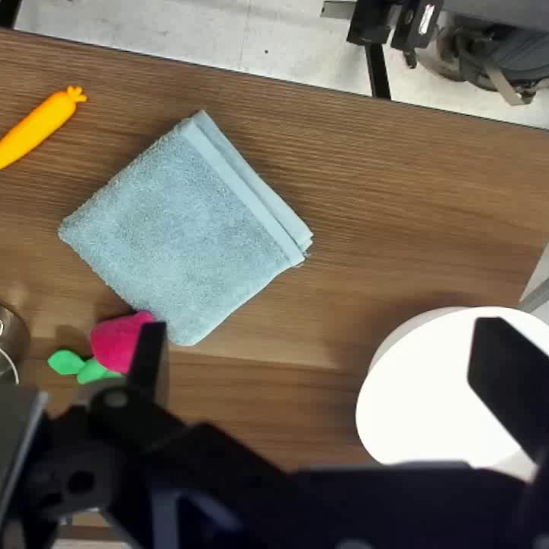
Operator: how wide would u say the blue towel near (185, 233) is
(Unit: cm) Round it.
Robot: Approx. 17 centimeters.
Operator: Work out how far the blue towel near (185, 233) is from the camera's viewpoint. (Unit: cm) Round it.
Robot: Approx. 50 centimeters.
